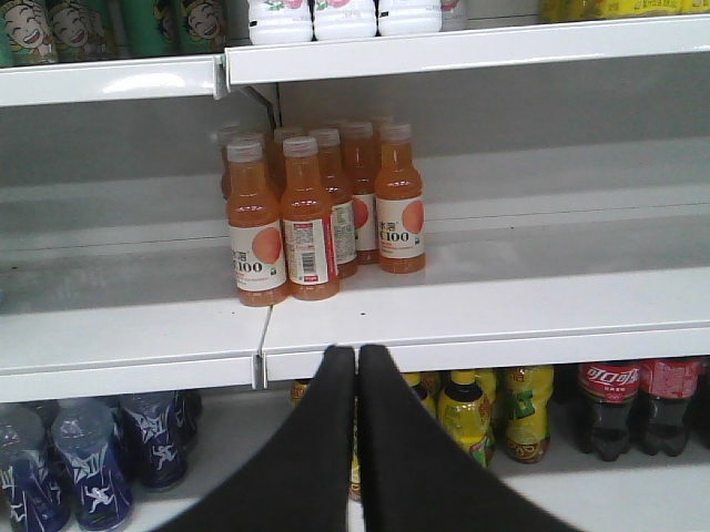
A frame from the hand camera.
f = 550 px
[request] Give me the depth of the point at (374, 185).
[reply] 73.0cm.
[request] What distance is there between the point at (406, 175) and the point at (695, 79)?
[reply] 47.5cm.
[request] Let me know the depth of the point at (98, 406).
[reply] 70.3cm.
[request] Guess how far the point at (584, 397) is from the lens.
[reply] 78.2cm.
